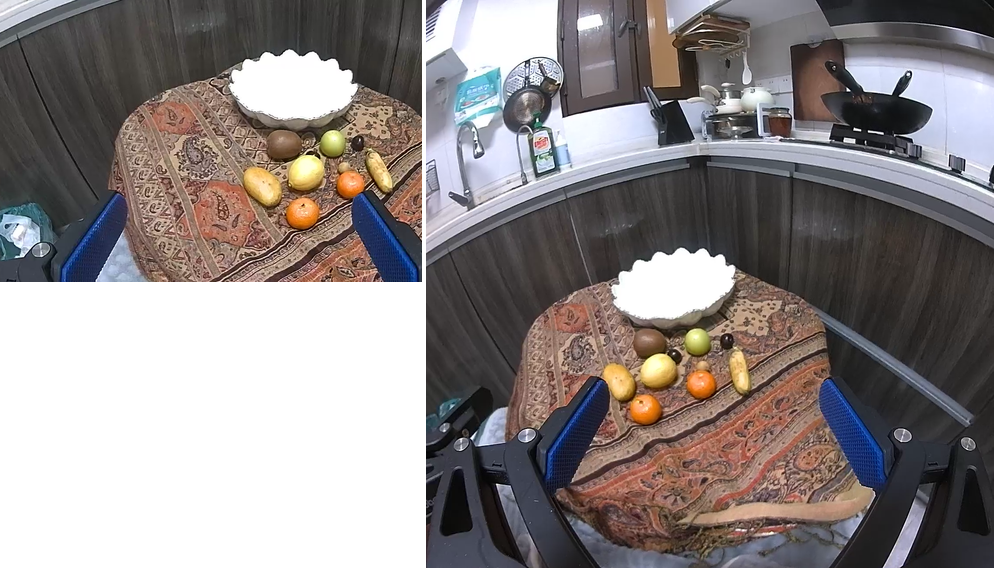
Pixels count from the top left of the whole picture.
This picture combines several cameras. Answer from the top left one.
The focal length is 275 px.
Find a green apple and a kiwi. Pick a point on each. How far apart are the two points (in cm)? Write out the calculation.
Green apple: pixel (332, 143), depth ~ 47.1 cm
Kiwi: pixel (284, 143), depth ~ 47.4 cm
Gap across the image ~ 9.0 cm
Depth gap = 47.4 - 47.1 = 0.3 cm
Straight-line distance = sqrt(gap across the image**2 + depth gap**2) = sqrt(9.0**2 + 0.3**2) = 9.0 cm
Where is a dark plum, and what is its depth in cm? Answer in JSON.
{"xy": [357, 142], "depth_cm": 48.7}
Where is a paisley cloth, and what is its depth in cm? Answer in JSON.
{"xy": [198, 212], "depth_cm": 40.8}
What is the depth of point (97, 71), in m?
0.64
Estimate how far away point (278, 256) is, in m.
0.34
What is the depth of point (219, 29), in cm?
77.1
